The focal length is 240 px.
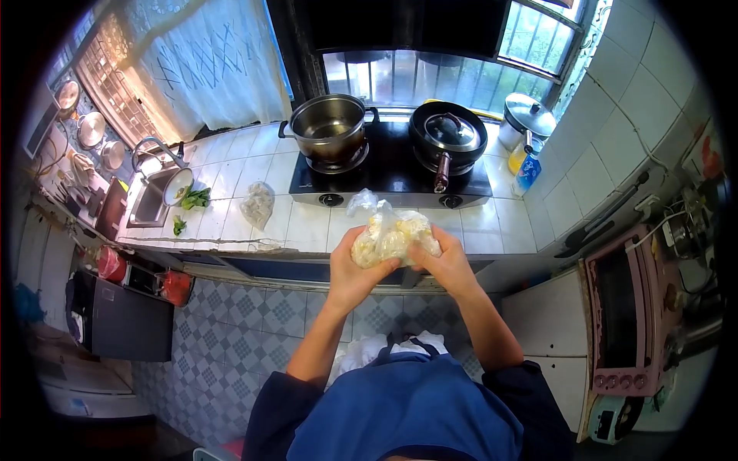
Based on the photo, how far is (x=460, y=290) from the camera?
310 mm

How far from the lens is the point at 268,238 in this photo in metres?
0.798

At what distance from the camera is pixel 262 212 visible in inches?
31.44

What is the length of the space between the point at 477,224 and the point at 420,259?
0.560 m

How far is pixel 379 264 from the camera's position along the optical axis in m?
0.333

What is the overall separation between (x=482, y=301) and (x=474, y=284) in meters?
0.031

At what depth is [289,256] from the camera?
78.4 cm

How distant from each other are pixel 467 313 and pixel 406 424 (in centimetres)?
19.3

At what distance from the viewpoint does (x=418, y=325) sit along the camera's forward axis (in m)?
1.378

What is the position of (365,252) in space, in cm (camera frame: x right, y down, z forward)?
(-1.1, 2.0, 32.4)

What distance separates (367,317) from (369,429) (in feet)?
3.958

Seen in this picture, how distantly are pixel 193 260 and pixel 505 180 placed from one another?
6.387 ft

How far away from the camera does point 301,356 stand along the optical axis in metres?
0.340

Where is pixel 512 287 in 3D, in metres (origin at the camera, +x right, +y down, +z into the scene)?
(0.850, 0.306, 1.242)

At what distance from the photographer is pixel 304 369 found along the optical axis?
0.335 meters

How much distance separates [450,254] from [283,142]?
0.945 metres

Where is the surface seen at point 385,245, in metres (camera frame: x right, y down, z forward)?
(0.018, 0.011, 0.326)

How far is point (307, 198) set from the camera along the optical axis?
2.645 ft
